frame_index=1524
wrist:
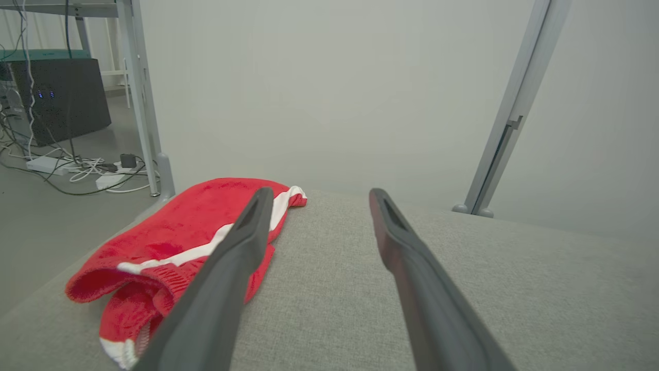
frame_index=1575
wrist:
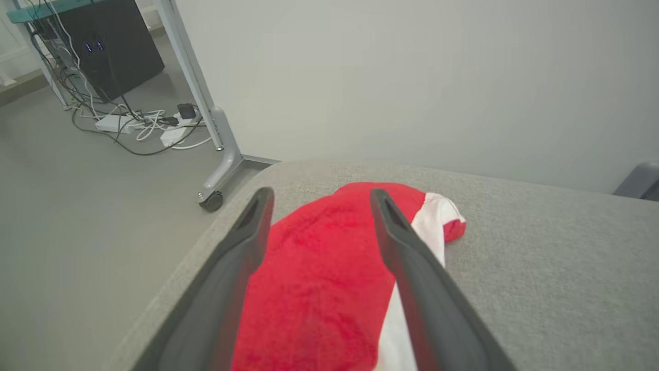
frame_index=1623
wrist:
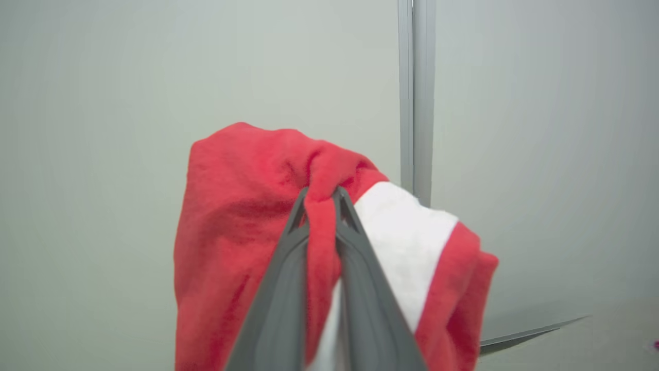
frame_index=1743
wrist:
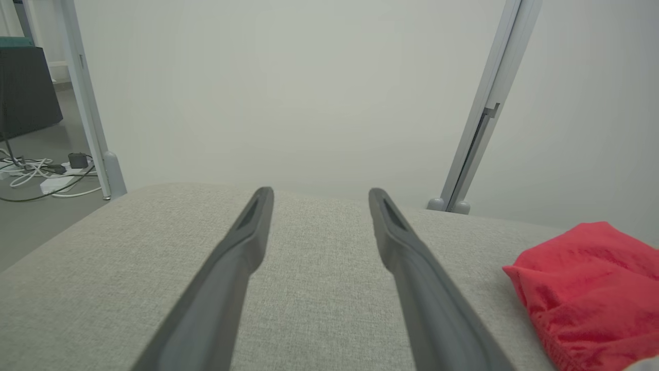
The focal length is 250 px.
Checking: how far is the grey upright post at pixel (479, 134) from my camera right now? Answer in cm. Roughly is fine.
About 61 centimeters
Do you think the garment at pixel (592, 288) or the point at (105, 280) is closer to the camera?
The garment at pixel (592, 288)
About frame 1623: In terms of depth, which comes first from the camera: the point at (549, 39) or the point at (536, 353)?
The point at (536, 353)
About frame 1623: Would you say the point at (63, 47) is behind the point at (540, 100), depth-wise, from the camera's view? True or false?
False
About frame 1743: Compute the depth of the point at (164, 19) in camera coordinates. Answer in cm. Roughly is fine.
About 56 centimeters
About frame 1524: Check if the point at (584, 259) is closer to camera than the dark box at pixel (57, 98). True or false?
True
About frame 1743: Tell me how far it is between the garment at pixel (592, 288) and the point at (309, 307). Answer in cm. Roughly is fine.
About 22 centimeters
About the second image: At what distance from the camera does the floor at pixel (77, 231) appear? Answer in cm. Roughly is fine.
About 75 centimeters
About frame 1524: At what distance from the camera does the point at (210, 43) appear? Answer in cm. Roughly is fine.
About 67 centimeters
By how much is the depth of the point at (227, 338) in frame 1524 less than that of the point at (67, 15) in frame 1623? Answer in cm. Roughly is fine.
31 centimeters
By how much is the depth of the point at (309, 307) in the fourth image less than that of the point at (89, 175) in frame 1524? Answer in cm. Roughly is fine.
93 centimeters
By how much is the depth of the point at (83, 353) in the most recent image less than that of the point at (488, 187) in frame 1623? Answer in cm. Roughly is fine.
38 centimeters
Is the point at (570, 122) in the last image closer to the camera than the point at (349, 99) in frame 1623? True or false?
False
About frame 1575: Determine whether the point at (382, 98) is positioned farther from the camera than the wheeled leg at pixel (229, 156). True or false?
False
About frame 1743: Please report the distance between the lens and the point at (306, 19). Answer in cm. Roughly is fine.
About 54 centimeters
